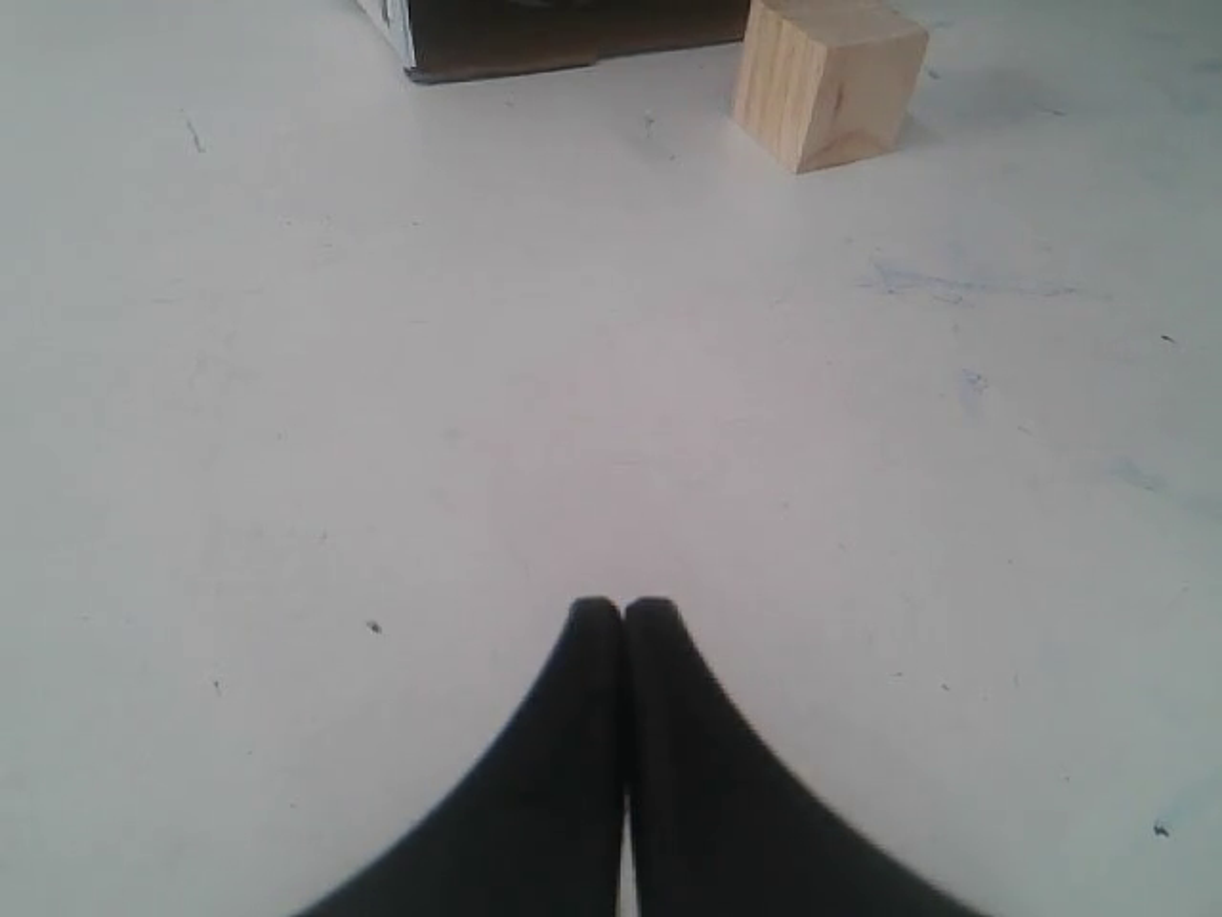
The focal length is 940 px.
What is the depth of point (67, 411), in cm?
29.8
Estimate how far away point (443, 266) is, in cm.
37.0
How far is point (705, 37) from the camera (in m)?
0.547
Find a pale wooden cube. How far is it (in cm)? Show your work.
Pixel: (825, 79)
Endpoints: (736, 86), (915, 86)
Size in the image = 915 - 736 = 179 px
True size ≈ 8.4 cm
Depth = focal length × true size / size in the image = 940 × 8.4 / 179 = 44.1 cm
